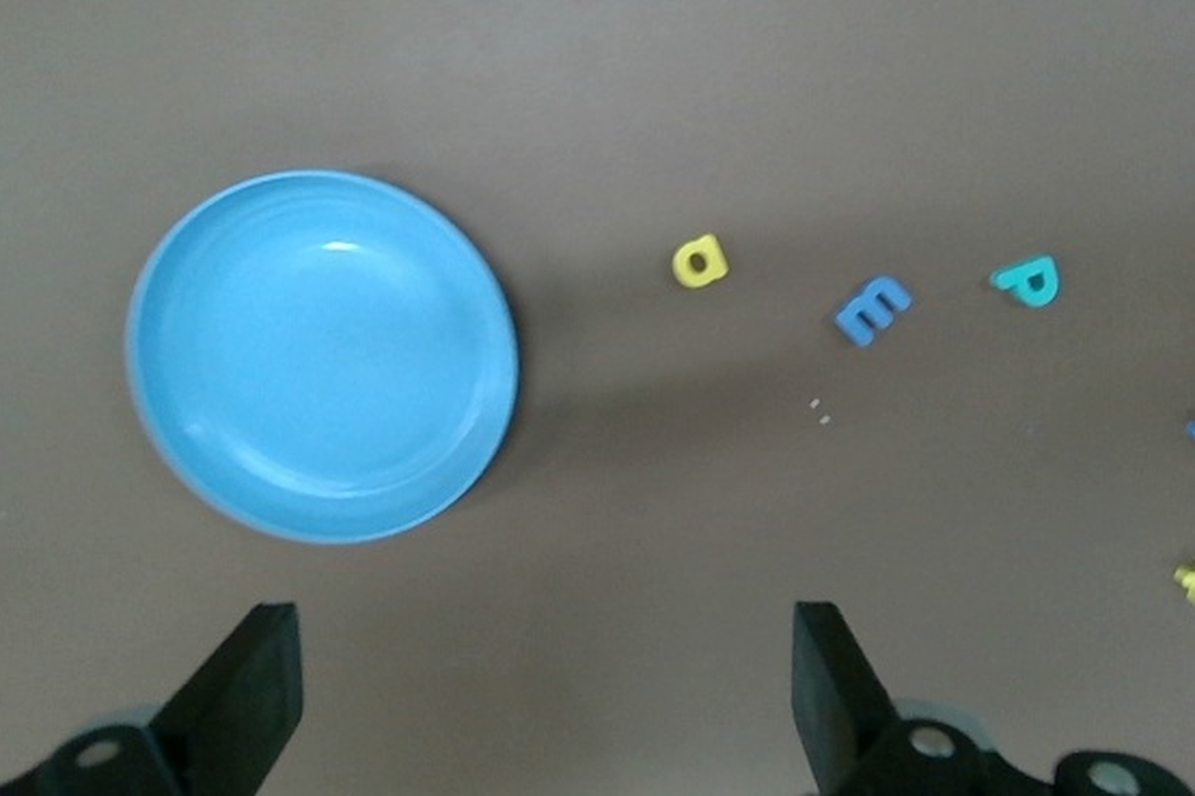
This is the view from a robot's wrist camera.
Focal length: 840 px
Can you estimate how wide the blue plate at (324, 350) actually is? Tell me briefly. Around 199 millimeters across.
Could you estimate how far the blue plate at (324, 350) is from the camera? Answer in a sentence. It's roughly 445 millimeters from the lens.
